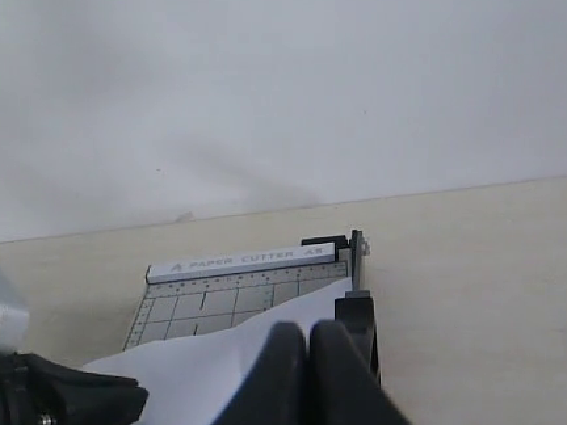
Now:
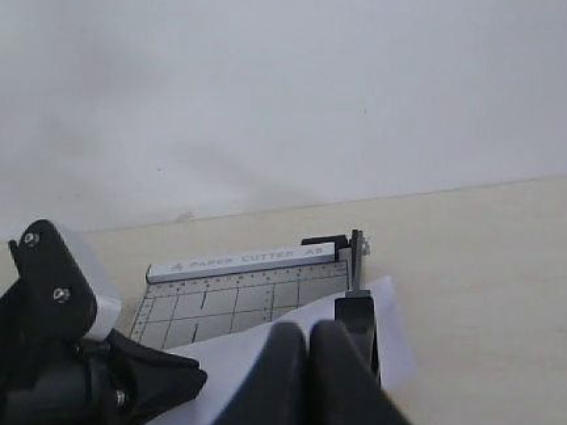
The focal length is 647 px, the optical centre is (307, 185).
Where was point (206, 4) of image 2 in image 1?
[206, 5]
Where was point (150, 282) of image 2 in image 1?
[149, 283]
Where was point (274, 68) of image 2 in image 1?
[274, 69]
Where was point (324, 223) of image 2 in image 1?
[325, 223]
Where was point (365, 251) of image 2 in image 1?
[365, 251]
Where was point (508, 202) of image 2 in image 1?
[508, 202]
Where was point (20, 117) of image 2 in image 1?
[20, 118]
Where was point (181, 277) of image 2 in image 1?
[181, 277]
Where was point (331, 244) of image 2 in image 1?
[331, 244]
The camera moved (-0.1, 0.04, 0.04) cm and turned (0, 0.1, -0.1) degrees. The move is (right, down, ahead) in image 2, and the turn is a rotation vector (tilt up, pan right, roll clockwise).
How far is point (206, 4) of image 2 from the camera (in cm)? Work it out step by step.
Match in image 1: (206, 5)
Lens distortion: small
Corrected for the turn = (206, 5) rotated by (0, -0.1, 0.1) degrees = (205, 5)
Shift in x = 205 - 206 = -1 px, too small to triangulate
Depth ≈ 59.0 cm
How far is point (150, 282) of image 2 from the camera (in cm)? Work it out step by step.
Match in image 1: (149, 283)
Lens distortion: small
Corrected for the turn = (149, 283) rotated by (0, -0.1, 0.1) degrees = (148, 283)
Shift in x = 148 - 150 = -2 px, too small to triangulate
Depth ≈ 55.7 cm
